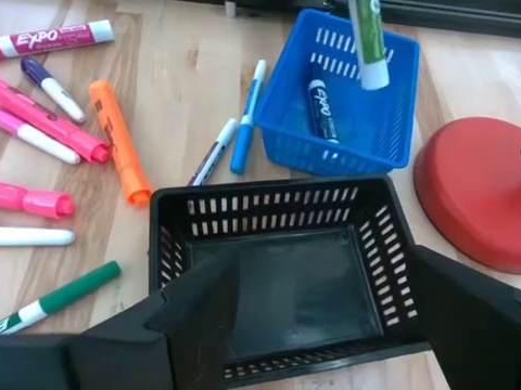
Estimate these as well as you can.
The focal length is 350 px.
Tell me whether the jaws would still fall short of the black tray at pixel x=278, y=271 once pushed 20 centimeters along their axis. no
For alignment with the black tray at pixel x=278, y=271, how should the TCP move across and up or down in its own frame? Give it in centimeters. left 1.9 centimeters / down 8.1 centimeters
